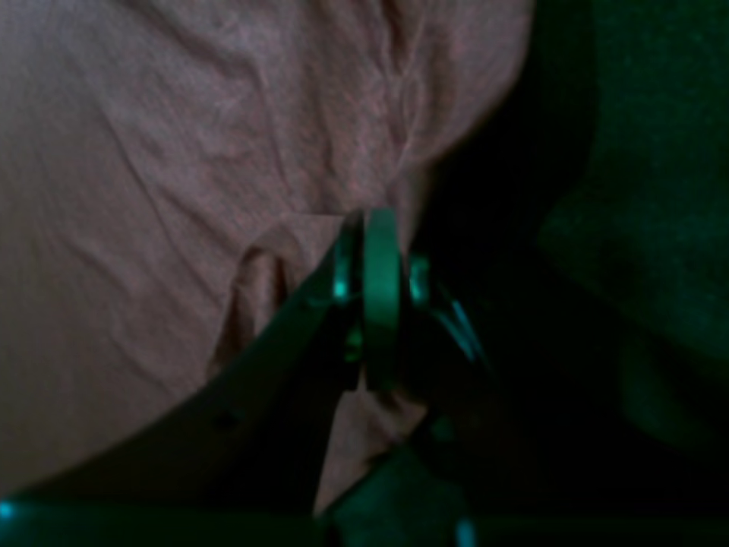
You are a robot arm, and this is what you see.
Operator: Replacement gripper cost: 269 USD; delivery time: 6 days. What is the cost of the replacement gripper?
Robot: 269 USD
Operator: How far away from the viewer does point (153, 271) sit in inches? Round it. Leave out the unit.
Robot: 8
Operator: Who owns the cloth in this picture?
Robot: The photo can't show that.
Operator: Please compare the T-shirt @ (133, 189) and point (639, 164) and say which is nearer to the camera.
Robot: point (639, 164)
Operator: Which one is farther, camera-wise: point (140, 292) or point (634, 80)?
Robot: point (140, 292)
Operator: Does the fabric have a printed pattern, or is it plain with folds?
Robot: It looks plain, with soft folds and wrinkles across it.
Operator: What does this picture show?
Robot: A dim close-up shows a dark gripper at a crumpled, dusky pink cloth lying on a dark green surface.
